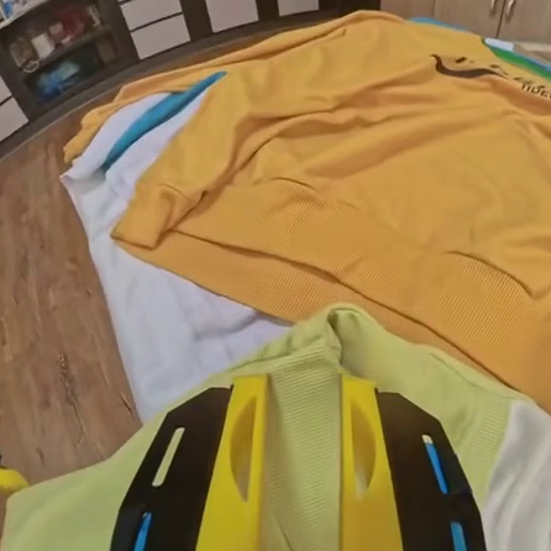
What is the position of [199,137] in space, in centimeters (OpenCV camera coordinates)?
(-7.7, -14.6, 35.4)

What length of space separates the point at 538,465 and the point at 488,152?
0.26 meters

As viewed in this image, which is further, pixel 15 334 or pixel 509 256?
pixel 15 334

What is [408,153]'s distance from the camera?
11.59 inches

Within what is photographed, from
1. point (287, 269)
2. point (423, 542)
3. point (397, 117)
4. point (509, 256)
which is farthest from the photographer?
point (397, 117)

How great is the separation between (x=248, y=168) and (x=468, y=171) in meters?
0.19

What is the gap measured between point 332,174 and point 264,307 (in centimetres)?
12.4

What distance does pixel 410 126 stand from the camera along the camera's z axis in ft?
0.98

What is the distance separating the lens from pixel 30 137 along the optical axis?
211.3 cm

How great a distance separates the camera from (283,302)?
9.97 inches

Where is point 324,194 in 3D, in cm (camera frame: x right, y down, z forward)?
(3.8, -6.6, 28.0)

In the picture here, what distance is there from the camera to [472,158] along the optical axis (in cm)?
27.8

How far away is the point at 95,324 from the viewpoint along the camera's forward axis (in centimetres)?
102.7

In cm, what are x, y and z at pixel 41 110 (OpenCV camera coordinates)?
(-159.5, -127.0, 206.7)

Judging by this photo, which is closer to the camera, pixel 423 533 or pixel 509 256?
pixel 423 533

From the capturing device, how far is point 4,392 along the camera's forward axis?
3.115ft

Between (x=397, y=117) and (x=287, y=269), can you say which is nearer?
(x=287, y=269)

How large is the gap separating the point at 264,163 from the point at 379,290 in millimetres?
165

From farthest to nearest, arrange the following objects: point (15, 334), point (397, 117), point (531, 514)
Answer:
point (15, 334), point (397, 117), point (531, 514)

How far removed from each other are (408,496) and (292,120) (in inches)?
13.76

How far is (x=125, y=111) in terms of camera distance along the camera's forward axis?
44.5 cm

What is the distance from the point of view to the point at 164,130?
0.40 m

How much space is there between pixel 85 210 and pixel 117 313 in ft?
0.60
